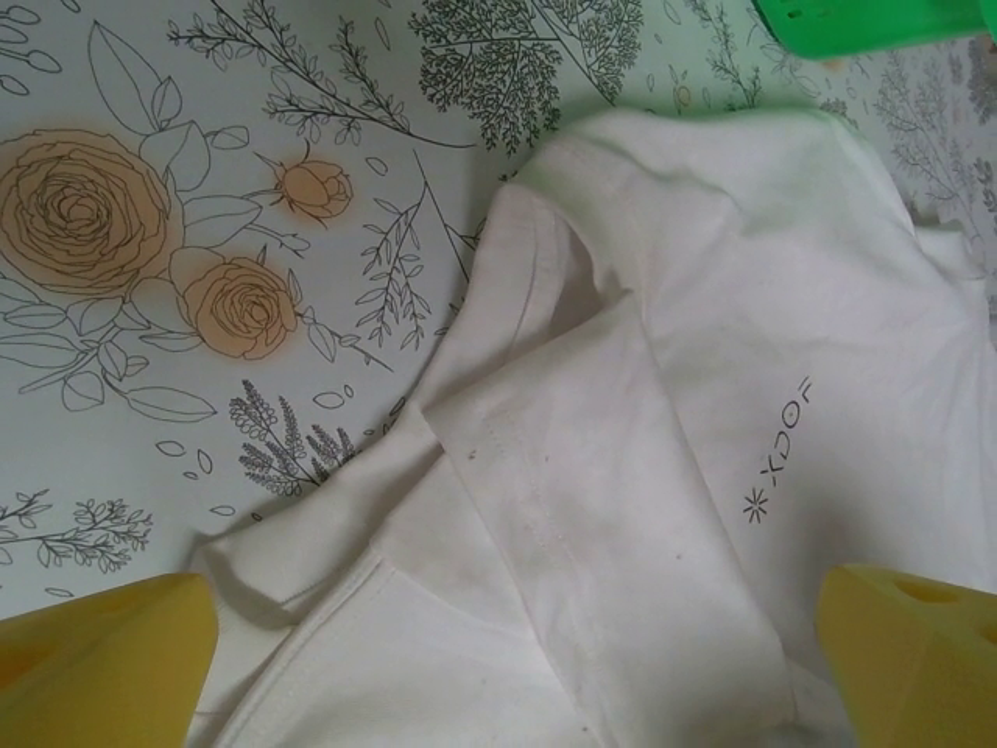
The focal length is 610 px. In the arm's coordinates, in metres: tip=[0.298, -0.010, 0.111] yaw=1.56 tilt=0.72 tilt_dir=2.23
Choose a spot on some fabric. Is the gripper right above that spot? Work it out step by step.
Fabric: pixel (708, 388)
Going straight down, the gripper lands at: (320, 487)
Gap right in the picture ≈ 0.170 m
Gap up in the picture ≈ 0.022 m
Picture right, in the arm's axes = (cos(yaw), sin(yaw)) = (cos(1.56), sin(1.56)) = (0.011, 1.000)
Picture up, in the arm's axes = (-sin(yaw), cos(yaw)) = (-1.000, 0.011)
Move = gap right * picture right + gap up * picture up = 0.170 * (0.011, 1.000) + 0.022 * (-1.000, 0.011) = (-0.020, 0.170) m
Goal = tip + move = (0.298, -0.010) + (-0.020, 0.170) = (0.278, 0.160) m
Distance to move = sqrt((-0.020)^2 + 0.170^2) = 0.171 m
Lined up (within 0.02 m)? 0.171 >= 0.02, so no
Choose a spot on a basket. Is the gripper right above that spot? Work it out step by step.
Basket: pixel (815, 30)
Going straight down, the gripper lands at: (320, 487)
Gap right in the picture ≈ 0.205 m
Gap up in the picture ≈ 0.175 m
Picture right, in the arm's axes = (cos(yaw), sin(yaw)) = (cos(1.56), sin(1.56)) = (0.011, 1.000)
Picture up, in the arm's axes = (-sin(yaw), cos(yaw)) = (-1.000, 0.011)
Move = gap right * picture right + gap up * picture up = 0.205 * (0.011, 1.000) + 0.175 * (-1.000, 0.011) = (-0.173, 0.207) m
Goal = tip + move = (0.298, -0.010) + (-0.173, 0.207) = (0.125, 0.197) m
Distance to move = sqrt((-0.173)^2 + 0.207^2) = 0.270 m
Lined up (within 0.02 m)? 0.270 >= 0.02, so no
